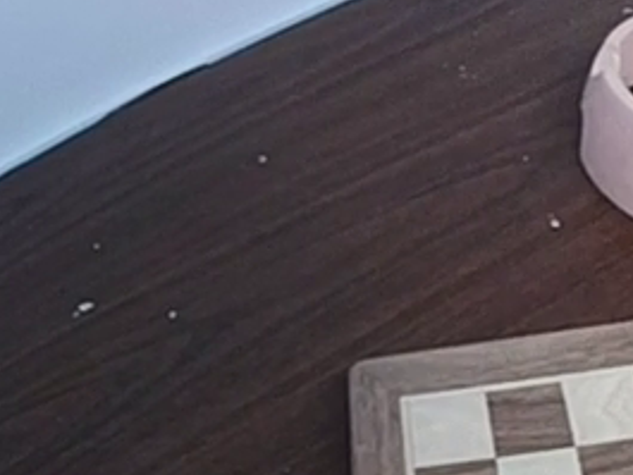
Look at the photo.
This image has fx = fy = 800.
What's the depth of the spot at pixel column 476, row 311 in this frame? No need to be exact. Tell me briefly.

Maybe 0.37 metres.

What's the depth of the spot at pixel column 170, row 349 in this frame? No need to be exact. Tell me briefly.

Maybe 0.39 metres.

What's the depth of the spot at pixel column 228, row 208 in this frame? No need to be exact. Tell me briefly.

Maybe 0.46 metres.

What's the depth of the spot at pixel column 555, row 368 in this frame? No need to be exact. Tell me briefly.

Maybe 0.31 metres.

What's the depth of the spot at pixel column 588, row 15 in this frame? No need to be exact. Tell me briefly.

Maybe 0.53 metres.

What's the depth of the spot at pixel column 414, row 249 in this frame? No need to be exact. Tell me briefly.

Maybe 0.40 metres.

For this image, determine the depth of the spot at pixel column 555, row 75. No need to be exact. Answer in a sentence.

I'd estimate 0.49 metres.

